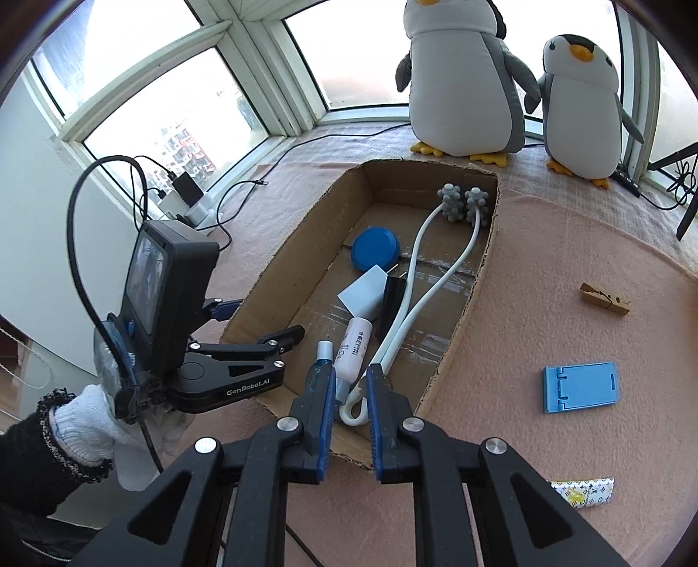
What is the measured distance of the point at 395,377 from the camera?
20.7 centimetres

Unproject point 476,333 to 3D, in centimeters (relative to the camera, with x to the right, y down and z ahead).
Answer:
(10.5, 2.5, 20.6)

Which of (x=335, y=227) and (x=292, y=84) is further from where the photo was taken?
(x=292, y=84)

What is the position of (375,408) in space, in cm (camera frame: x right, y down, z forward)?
(0.9, 3.7, 8.9)

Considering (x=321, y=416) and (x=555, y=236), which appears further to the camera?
(x=555, y=236)

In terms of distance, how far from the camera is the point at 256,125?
0.528 metres

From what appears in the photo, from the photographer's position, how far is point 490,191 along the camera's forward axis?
21.3cm

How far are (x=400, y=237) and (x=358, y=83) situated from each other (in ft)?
1.429

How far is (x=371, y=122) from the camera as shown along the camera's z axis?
0.480m

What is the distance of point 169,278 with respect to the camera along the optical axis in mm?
113

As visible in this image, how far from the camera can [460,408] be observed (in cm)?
18.1

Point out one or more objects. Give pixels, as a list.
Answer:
- patterned wrapper (583, 493)
- wooden clothespin (604, 299)
- blue plastic phone stand (580, 386)

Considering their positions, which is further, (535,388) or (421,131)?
(421,131)

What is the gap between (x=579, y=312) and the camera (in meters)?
0.176

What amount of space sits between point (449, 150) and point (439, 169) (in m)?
0.137

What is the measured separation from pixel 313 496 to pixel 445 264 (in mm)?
235

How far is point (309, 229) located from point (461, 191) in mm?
158

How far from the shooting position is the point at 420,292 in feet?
0.781
